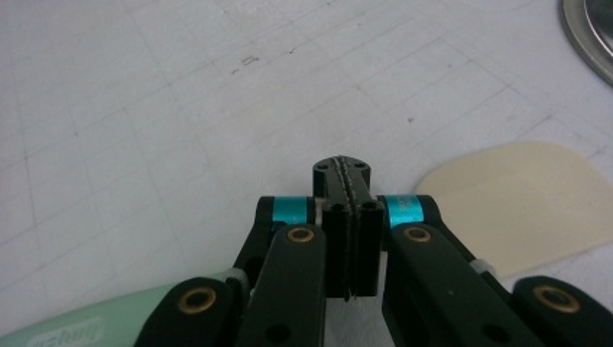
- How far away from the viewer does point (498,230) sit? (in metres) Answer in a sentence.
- From the lens, point (498,230) is about 0.089 metres away.
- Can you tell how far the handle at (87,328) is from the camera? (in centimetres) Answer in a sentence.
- From the viewpoint of this photo, the handle at (87,328) is 9.7 centimetres away.
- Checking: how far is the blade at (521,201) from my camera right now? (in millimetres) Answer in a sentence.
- Measured from the camera, the blade at (521,201) is 104 millimetres away.
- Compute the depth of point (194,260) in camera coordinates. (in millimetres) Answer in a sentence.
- In this image, the depth of point (194,260) is roughly 109 millimetres.
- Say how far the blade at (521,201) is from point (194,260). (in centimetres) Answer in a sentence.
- The 3D distance between the blade at (521,201) and point (194,260) comes to 11.2 centimetres.
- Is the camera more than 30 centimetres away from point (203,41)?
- nope
